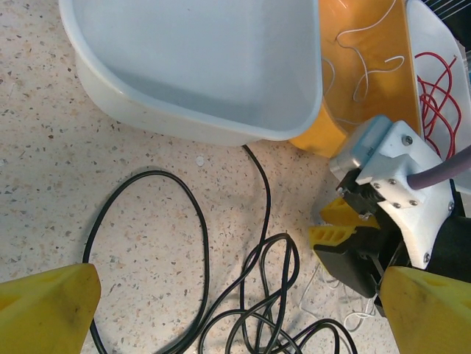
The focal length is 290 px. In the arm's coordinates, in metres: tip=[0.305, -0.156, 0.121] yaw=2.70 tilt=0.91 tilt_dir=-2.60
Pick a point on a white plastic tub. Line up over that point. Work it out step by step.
White plastic tub: at (224, 73)
Spot straight below the gripper: (139, 265)
Gap right in the image ≈ 0.056 m
Gap up in the image ≈ 0.154 m
Image right, in the arm's axes = (cos(yaw), sin(yaw)) = (cos(2.70), sin(2.70)) = (-0.904, 0.427)
Image up, in the arm's axes = (-sin(yaw), cos(yaw)) = (-0.427, -0.904)
Move = gap right × image right + gap up × image up = 0.056 × (-0.904, 0.427) + 0.154 × (-0.427, -0.904) = (-0.116, -0.115) m
Target = tip + move = (0.305, -0.156) + (-0.116, -0.115) = (0.189, -0.271) m
Distance to move = √((-0.116)² + (-0.115)²) = 0.163 m
Lined up before the move (within 0.02 m)? 0.163 ≥ 0.02, so no
